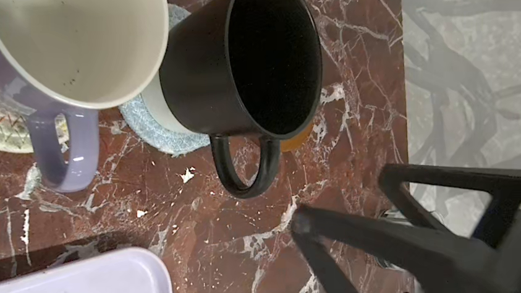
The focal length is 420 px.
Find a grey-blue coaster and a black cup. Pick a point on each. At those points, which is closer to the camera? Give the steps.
Grey-blue coaster: at (170, 141), depth ≈ 31.7 cm
Black cup: at (228, 102), depth ≈ 22.9 cm
Comparison: 22.9 < 31.7
Closer to the camera: black cup
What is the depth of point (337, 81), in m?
0.481
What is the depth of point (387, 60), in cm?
56.2
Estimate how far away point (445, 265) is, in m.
0.137
